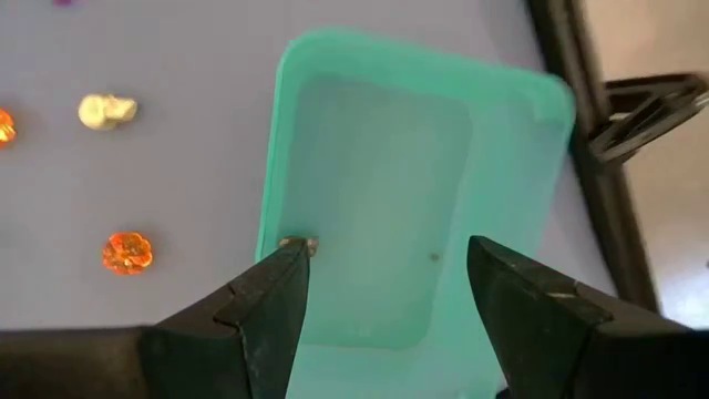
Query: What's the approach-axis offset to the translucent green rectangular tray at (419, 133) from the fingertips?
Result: 0.118 metres
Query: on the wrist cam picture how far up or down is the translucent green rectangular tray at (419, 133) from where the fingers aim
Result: 0.017 metres up
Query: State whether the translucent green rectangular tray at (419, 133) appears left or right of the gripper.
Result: right
